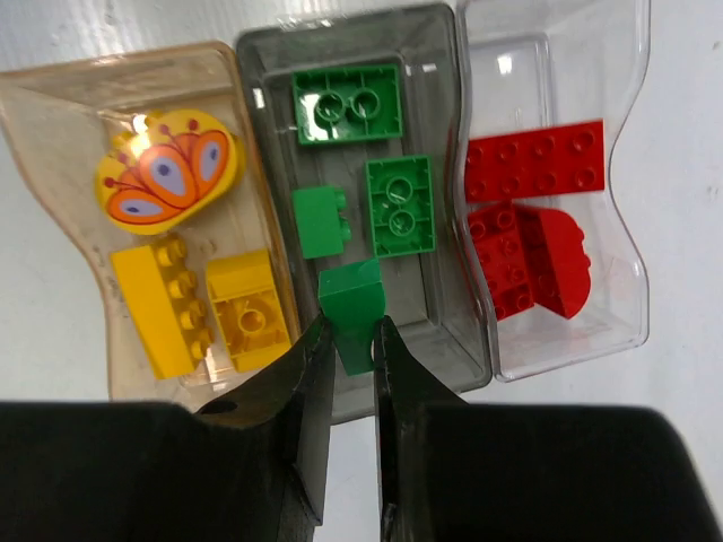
Of the small green lego at <353, 299> and the yellow lego at <156, 282>, which object has the smaller physical size?
A. the yellow lego B. the small green lego
B
Destination is the yellow lego at <156, 282>. Moving the small green lego at <353, 299> there: closer to the camera or farther from the camera?
A. farther B. closer
A
Which way along the image's horizontal axis does the yellow lego at <156, 282> need to go to meet the small green lego at <353, 299>? Pick left or right.
A. left B. right
B
